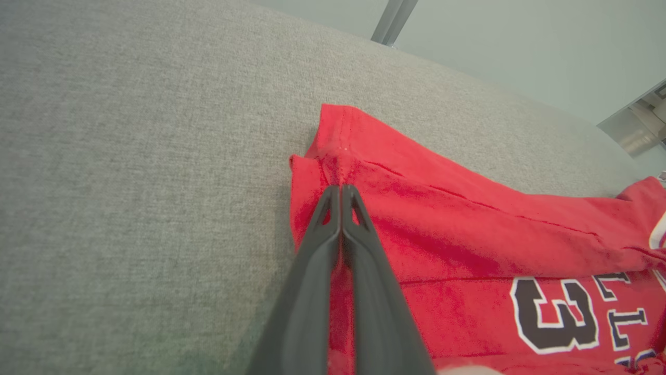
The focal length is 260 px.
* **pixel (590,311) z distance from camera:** 16.5 cm
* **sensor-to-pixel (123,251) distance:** 9.6 cm
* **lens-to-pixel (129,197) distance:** 10.7 cm
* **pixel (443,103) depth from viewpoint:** 25.4 cm
